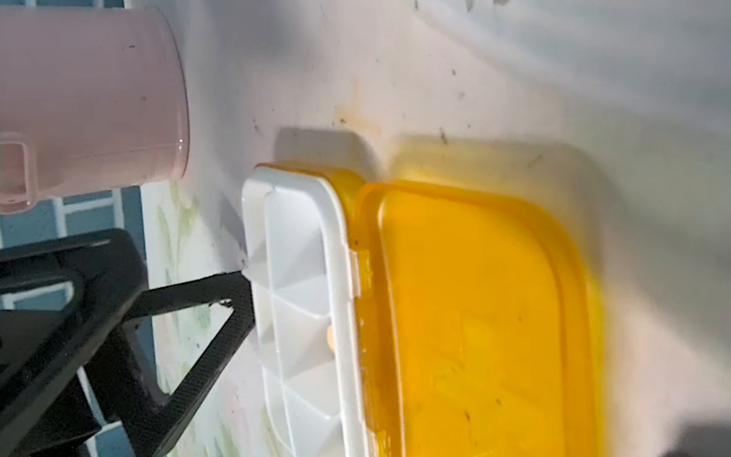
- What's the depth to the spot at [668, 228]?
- around 0.086 m
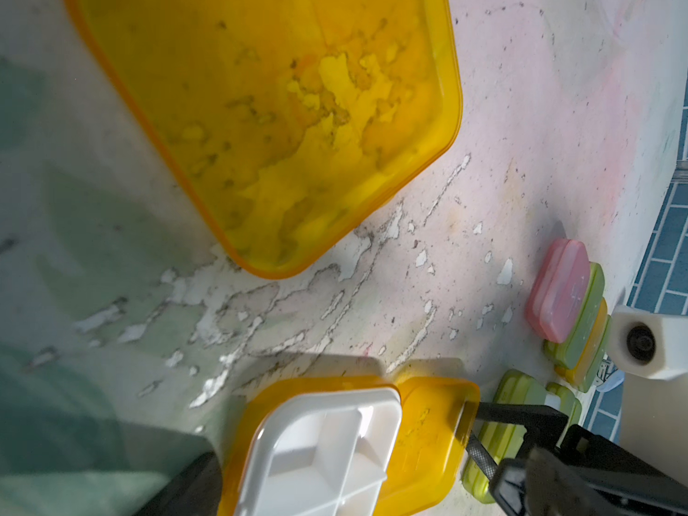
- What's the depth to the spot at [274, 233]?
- around 0.092 m
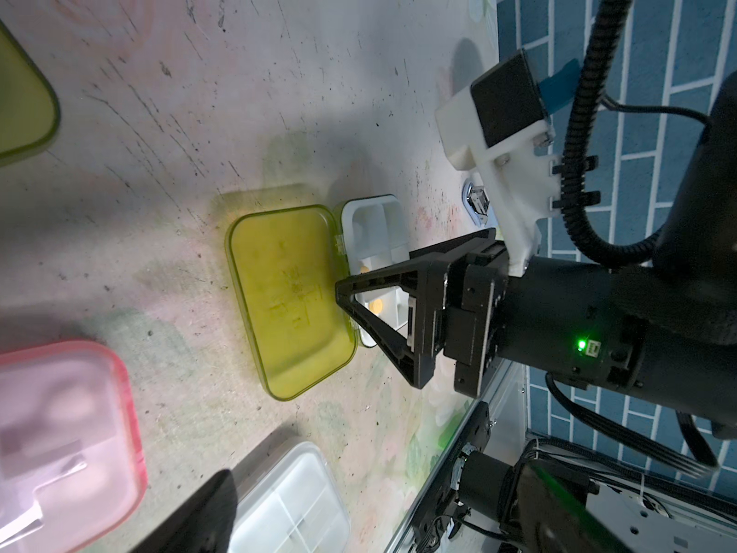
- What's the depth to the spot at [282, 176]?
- around 0.184 m
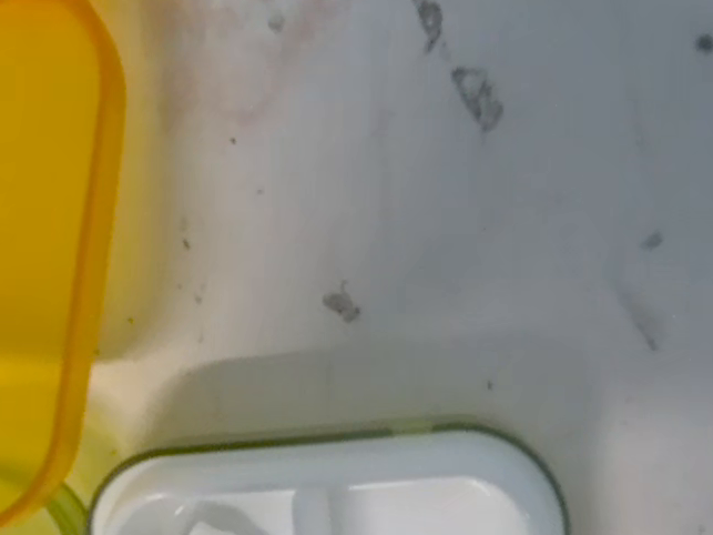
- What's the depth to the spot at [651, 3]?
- around 0.108 m
